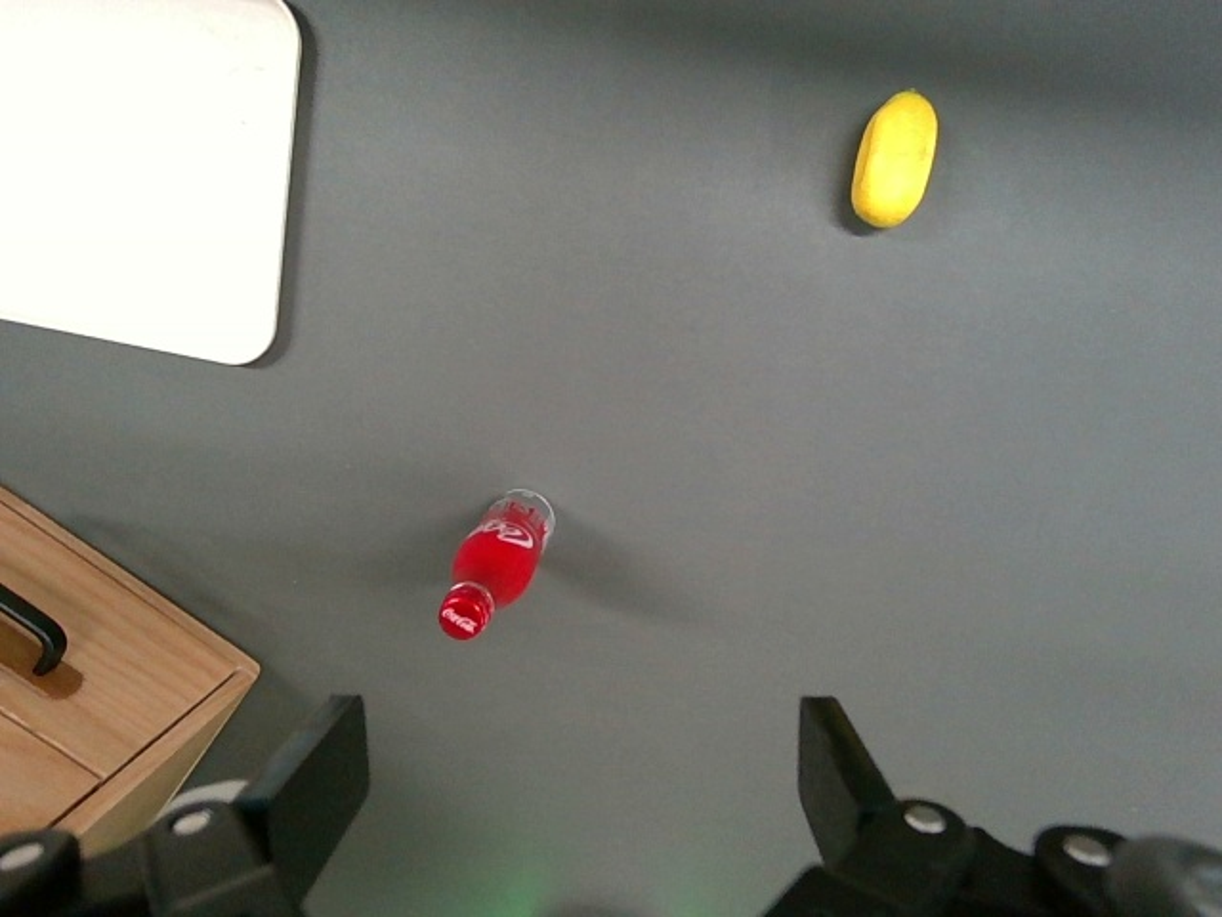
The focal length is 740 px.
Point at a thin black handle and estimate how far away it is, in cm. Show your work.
Position in the image: (14, 606)
Edge pixels: (18, 595), (57, 665)
Apparent size = √((57 - 18)² + (665 - 595)²) = 80 px
True size ≈ 5.7 cm
Depth = focal length · true size / apparent size = 740 · 5.7 / 80 = 52.7 cm
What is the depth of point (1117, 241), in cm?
54.7
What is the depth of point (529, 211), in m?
0.552
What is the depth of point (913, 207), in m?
0.509
